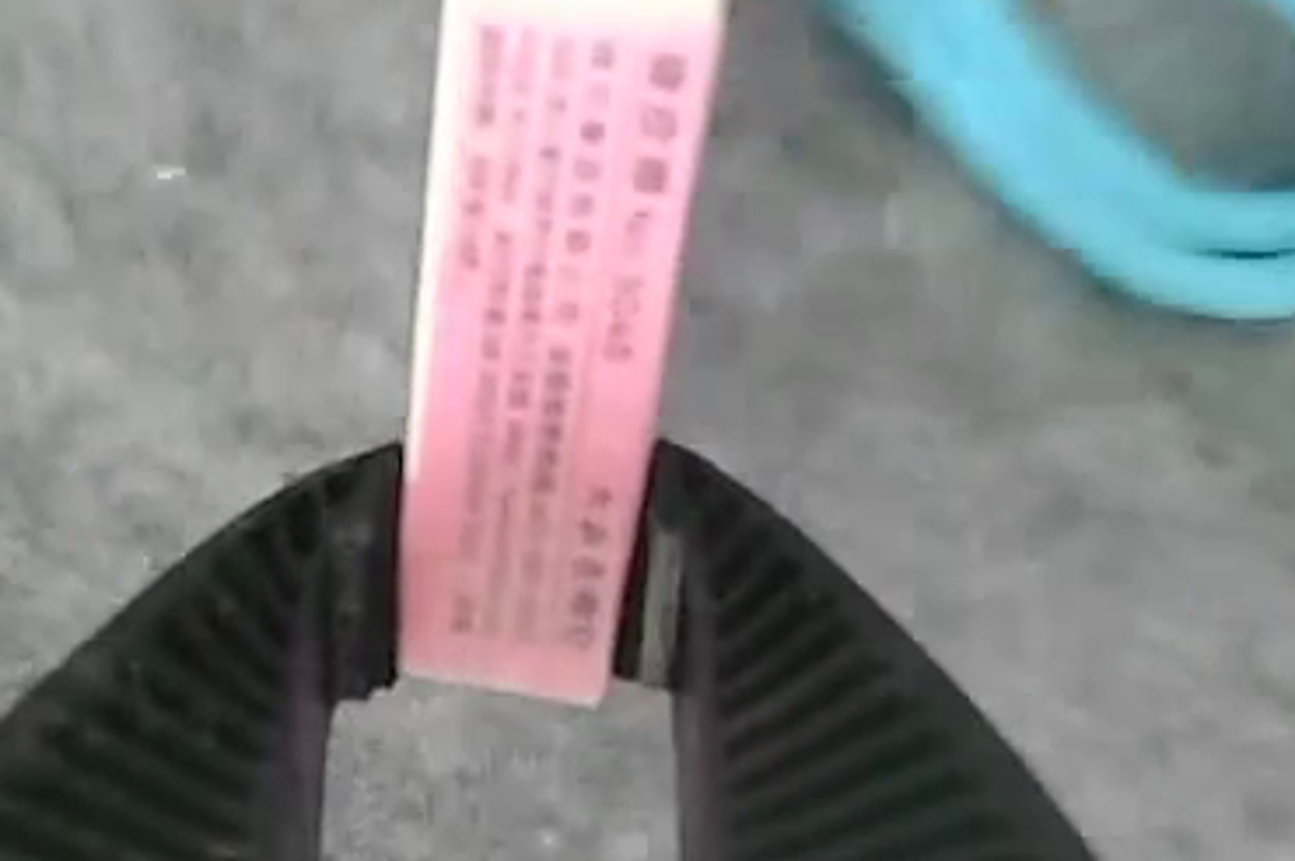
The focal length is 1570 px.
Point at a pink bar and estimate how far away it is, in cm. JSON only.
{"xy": [540, 320], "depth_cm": 11.3}
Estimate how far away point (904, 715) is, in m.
0.100
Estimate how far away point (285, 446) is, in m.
0.154
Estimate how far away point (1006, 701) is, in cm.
16.5
